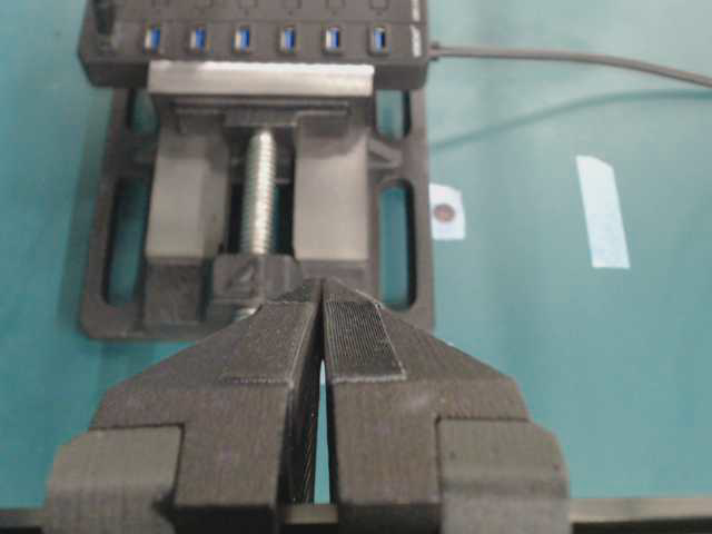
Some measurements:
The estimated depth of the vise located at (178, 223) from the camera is 305 mm.
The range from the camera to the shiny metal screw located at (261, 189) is 301 mm.
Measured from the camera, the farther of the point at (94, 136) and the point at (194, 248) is the point at (94, 136).
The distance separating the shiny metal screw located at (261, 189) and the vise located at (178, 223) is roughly 39 mm.
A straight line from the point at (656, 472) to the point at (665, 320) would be 70 mm long.
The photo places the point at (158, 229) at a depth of 303 mm.
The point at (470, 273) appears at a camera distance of 335 mm.
